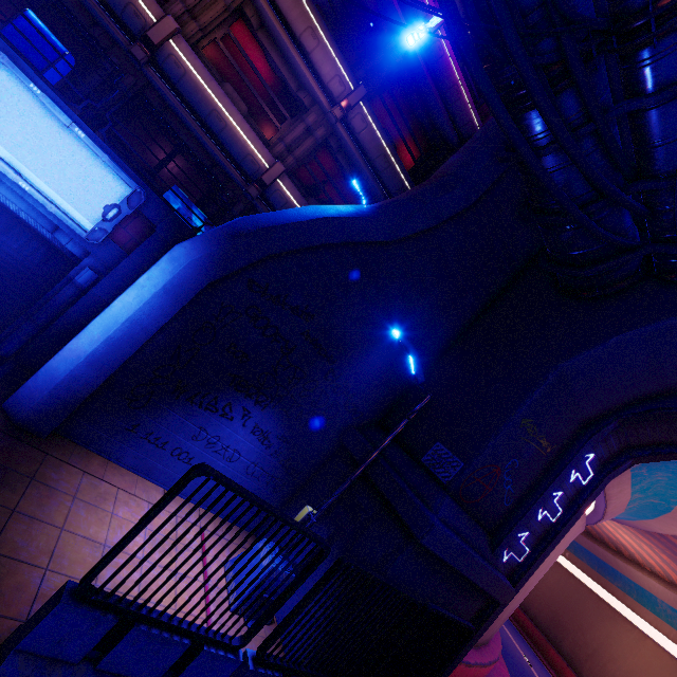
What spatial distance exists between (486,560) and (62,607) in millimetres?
8049

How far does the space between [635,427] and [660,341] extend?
3176mm

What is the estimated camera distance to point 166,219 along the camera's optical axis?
7.66 meters

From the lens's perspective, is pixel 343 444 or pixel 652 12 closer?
pixel 652 12

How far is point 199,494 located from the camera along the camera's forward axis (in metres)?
8.19

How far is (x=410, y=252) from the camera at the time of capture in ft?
28.5

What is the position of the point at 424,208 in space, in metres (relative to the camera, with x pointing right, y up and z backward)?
(2.07, 3.11, -8.12)

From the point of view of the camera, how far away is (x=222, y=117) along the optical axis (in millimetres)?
11922

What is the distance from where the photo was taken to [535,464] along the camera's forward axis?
845cm

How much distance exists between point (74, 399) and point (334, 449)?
610cm

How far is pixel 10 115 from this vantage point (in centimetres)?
610

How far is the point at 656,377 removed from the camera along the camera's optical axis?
7934mm

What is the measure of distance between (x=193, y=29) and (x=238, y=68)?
1748mm

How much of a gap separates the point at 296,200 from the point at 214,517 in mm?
12499

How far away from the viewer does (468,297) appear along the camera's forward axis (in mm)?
9922

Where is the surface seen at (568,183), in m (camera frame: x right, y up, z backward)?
(4.54, 3.06, -6.68)

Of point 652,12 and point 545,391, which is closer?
point 652,12

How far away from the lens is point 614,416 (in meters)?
8.64

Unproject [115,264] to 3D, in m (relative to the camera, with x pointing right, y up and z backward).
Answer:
(-5.08, 1.68, -7.72)

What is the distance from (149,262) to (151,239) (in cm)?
53

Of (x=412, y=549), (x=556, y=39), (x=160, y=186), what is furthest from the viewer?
(x=160, y=186)

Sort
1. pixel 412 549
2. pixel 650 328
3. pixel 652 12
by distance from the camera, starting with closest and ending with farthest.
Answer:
1. pixel 652 12
2. pixel 412 549
3. pixel 650 328

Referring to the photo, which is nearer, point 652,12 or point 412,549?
point 652,12
